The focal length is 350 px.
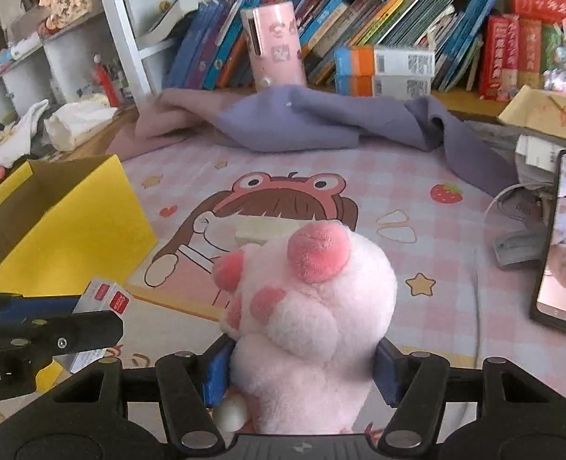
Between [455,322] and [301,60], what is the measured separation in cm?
44.9

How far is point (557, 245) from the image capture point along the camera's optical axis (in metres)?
0.220

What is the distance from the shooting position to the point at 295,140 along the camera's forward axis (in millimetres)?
457

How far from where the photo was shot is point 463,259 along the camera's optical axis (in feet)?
0.920

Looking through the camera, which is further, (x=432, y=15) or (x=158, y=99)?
(x=158, y=99)

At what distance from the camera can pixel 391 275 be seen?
11.5 cm

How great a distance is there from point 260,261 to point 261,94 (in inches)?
15.63

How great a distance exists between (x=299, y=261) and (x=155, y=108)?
21.70 inches

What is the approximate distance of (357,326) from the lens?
106 millimetres

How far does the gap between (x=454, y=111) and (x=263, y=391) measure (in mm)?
470

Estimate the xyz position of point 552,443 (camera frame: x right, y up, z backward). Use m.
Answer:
(0.050, -0.039, -0.040)

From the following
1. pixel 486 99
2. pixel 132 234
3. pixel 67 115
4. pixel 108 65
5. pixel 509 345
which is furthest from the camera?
pixel 108 65

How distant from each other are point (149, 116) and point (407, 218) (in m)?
0.453

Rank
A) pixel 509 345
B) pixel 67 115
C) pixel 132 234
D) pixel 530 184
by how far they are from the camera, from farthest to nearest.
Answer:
1. pixel 67 115
2. pixel 132 234
3. pixel 530 184
4. pixel 509 345

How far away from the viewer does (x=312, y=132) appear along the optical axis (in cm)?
45.2

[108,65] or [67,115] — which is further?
[108,65]

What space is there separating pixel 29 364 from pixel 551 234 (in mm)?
344

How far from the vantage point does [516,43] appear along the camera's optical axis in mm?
393

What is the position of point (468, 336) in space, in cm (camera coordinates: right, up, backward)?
(14.0, -7.9, -22.5)

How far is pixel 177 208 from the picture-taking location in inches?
16.61

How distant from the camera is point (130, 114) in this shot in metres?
0.681

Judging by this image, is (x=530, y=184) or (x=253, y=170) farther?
(x=253, y=170)

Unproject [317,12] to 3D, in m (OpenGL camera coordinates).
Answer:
(0.050, 0.352, -0.479)
